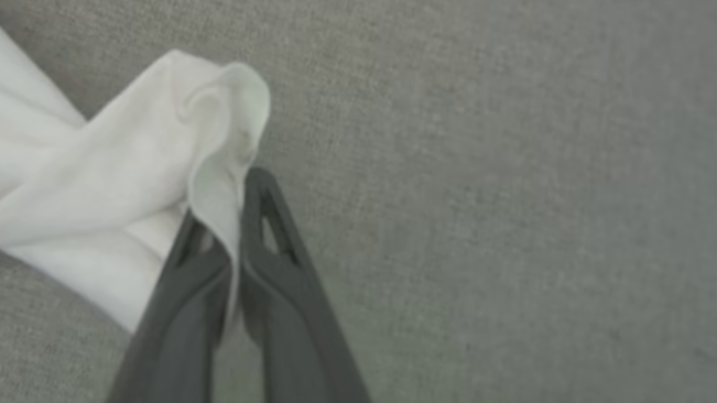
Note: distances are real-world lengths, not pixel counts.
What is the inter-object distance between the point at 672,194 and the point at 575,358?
0.07 metres

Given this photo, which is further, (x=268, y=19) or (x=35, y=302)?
(x=268, y=19)

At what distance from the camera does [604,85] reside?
19.8 centimetres

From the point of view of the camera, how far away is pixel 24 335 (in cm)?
13.0

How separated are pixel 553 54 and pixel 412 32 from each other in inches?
1.96

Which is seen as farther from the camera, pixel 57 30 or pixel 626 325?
pixel 626 325

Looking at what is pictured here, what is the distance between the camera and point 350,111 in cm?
16.6

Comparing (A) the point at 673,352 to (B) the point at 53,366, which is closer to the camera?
(B) the point at 53,366

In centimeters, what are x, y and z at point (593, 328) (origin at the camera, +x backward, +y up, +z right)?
(-18.1, -3.7, 6.8)

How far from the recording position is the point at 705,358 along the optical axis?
0.20 meters

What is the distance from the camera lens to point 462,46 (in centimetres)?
18.2

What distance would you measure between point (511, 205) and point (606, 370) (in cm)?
5.5

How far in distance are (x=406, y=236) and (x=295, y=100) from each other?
52mm

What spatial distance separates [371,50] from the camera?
171 mm

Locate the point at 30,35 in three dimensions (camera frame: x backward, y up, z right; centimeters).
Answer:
(-13.7, 4.8, -9.5)

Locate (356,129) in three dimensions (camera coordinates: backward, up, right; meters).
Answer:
(-0.166, 0.022, -0.001)

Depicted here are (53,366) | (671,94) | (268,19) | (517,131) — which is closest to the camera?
(53,366)

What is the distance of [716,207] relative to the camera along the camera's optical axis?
8.15 inches

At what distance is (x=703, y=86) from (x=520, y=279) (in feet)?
0.34

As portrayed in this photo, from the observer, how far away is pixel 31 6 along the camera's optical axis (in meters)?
0.14

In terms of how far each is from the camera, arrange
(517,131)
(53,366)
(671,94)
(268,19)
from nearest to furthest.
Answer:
1. (53,366)
2. (268,19)
3. (517,131)
4. (671,94)

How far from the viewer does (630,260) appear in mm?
191

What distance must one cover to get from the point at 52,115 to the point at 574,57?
167 mm
